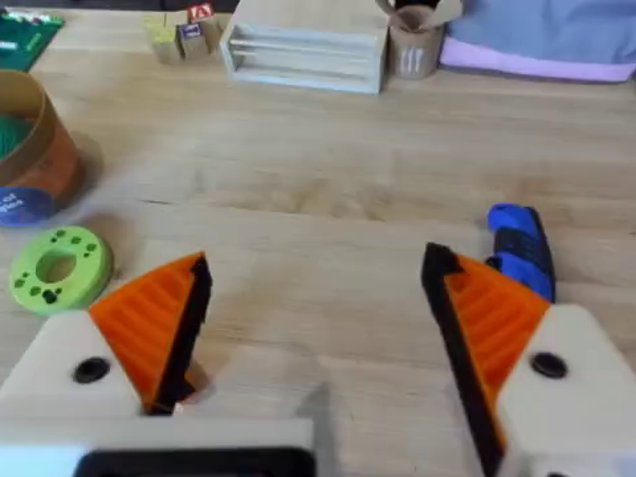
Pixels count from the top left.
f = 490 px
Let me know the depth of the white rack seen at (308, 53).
0.554 metres

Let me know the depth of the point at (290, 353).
0.412 metres

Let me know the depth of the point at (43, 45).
0.645 metres

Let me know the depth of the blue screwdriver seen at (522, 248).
0.411 metres

